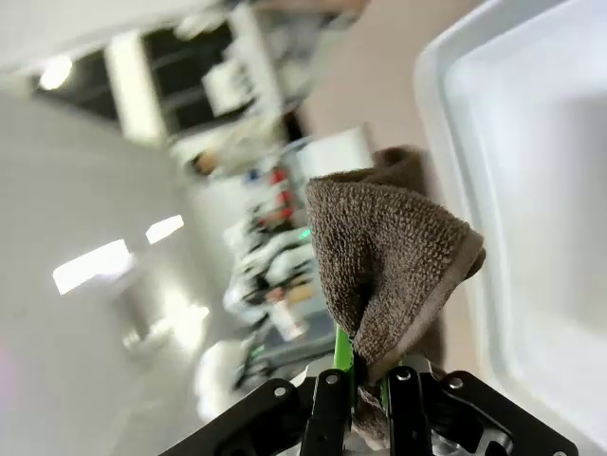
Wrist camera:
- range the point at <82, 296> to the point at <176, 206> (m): 2.91
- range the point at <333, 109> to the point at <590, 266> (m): 0.59
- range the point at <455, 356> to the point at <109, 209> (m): 3.28
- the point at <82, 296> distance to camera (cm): 215
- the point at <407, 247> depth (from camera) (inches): 4
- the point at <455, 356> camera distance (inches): 18
